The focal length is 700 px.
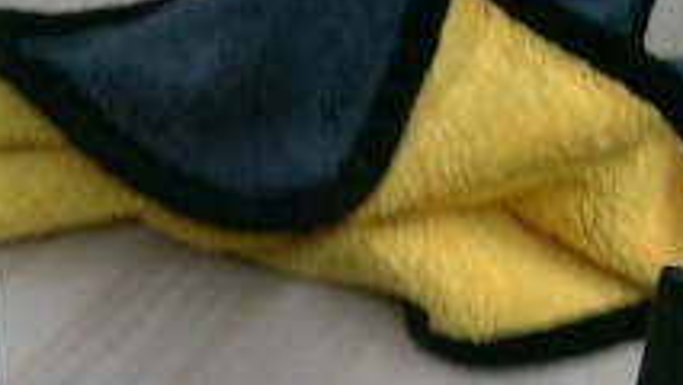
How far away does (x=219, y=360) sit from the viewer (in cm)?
16.1

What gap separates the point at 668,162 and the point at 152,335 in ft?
0.42

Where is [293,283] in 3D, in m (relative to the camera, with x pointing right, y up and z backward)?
(-0.013, -0.023, -0.177)

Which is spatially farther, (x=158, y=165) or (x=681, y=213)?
(x=681, y=213)

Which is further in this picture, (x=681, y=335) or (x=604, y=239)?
(x=604, y=239)

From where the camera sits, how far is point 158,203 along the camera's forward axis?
0.15m

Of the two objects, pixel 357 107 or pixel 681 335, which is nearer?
pixel 681 335

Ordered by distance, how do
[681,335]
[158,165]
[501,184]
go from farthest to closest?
[501,184] > [158,165] > [681,335]

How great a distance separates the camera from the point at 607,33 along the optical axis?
6.63 inches

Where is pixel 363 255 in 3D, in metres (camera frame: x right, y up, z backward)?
(0.005, -0.015, -0.167)

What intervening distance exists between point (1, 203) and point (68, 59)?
0.162 feet

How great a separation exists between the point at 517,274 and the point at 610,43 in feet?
0.18

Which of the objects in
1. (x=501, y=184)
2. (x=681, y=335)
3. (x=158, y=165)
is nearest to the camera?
(x=681, y=335)

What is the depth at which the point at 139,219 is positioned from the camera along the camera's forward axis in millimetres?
186

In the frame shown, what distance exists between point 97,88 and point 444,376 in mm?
102

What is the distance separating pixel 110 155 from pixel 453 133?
7.8cm

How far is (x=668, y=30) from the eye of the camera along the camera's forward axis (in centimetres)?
27.1

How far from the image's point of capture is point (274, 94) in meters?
0.16

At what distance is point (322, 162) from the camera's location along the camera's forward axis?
0.16 metres

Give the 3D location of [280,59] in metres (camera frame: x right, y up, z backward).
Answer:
(-0.014, 0.030, -0.161)

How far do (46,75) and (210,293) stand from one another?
6.5 centimetres

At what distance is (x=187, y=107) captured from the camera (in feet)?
0.49

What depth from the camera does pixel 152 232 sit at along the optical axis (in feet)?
0.60
